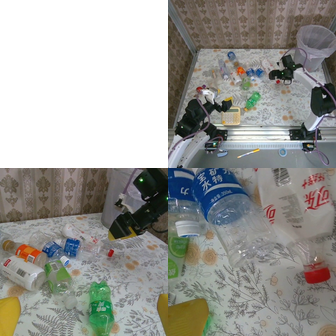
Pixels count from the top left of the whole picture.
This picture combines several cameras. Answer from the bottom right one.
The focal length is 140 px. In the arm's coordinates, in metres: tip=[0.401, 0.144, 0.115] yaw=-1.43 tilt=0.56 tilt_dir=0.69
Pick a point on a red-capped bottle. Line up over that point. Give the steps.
Red-capped bottle: at (300, 214)
Spot straight below the gripper: (296, 280)
Offset right in the picture ≈ 0.011 m
Offset up in the picture ≈ 0.083 m
Picture right, in the arm's axes = (cos(yaw), sin(yaw)) = (cos(-1.43), sin(-1.43)) = (0.140, -0.990)
Picture up, in the arm's axes = (-sin(yaw), cos(yaw)) = (0.990, 0.140)
Move = offset right * picture right + offset up * picture up = 0.011 * (0.140, -0.990) + 0.083 * (0.990, 0.140) = (0.084, 0.001) m
Goal = tip + move = (0.401, 0.144) + (0.084, 0.001) = (0.485, 0.145) m
Distance to move = sqrt(0.084^2 + 0.001^2) = 0.084 m
Lined up to begin with (within 0.02 m)? 0.084 >= 0.02, so no
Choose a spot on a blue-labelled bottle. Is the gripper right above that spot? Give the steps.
Blue-labelled bottle: at (229, 214)
Spot straight below the gripper: (296, 280)
Offset right in the picture ≈ -0.071 m
Offset up in the picture ≈ 0.085 m
Picture right, in the arm's axes = (cos(yaw), sin(yaw)) = (cos(-1.43), sin(-1.43)) = (0.140, -0.990)
Picture up, in the arm's axes = (-sin(yaw), cos(yaw)) = (0.990, 0.140)
Move = offset right * picture right + offset up * picture up = -0.071 * (0.140, -0.990) + 0.085 * (0.990, 0.140) = (0.074, 0.082) m
Goal = tip + move = (0.401, 0.144) + (0.074, 0.082) = (0.475, 0.226) m
Distance to move = sqrt(0.074^2 + 0.082^2) = 0.110 m
Lined up (within 0.02 m)? 0.110 >= 0.02, so no
